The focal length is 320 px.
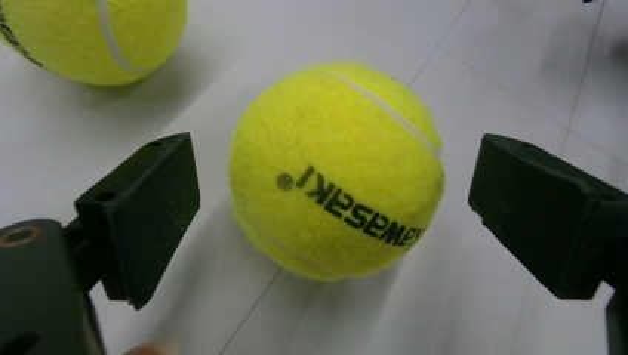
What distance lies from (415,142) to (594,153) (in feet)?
0.586

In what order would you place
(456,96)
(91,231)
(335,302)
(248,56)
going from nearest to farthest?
(91,231) < (335,302) < (248,56) < (456,96)

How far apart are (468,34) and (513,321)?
0.176 metres

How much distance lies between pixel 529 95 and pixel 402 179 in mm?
174

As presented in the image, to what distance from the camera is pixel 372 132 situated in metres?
0.074

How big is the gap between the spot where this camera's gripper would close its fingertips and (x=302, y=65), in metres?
0.079

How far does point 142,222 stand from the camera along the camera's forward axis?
0.068 meters

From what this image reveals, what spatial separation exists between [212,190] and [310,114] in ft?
0.218

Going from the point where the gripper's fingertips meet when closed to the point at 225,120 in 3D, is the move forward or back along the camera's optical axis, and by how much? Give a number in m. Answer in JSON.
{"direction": "forward", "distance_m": 0.033}

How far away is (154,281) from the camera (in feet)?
0.240

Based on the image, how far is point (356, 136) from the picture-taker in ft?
0.241

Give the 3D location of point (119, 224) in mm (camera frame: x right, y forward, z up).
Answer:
(-37, 61, -9)

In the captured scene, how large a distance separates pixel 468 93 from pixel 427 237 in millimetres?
97

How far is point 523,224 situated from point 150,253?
3.46 inches

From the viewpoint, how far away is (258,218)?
82mm

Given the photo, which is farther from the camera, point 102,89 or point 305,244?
point 102,89

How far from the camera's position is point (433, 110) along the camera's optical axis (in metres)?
0.173

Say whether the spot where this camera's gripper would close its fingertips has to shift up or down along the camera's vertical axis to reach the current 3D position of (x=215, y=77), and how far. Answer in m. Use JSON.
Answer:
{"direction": "up", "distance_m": 0.042}

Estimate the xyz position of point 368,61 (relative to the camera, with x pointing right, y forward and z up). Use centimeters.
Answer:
(3.0, 17.8, 6.5)

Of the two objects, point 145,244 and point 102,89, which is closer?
point 145,244

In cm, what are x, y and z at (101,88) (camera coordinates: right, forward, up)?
(-8.9, 13.4, 3.8)

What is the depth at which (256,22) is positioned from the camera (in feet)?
0.563

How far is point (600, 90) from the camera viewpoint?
217 millimetres

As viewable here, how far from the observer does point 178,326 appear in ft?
0.338

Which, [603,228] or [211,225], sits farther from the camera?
[211,225]

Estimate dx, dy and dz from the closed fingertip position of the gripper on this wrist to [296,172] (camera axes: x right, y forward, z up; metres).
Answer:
(-0.009, -0.034, -0.003)

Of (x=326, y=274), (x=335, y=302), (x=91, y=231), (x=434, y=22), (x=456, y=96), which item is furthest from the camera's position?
(x=434, y=22)
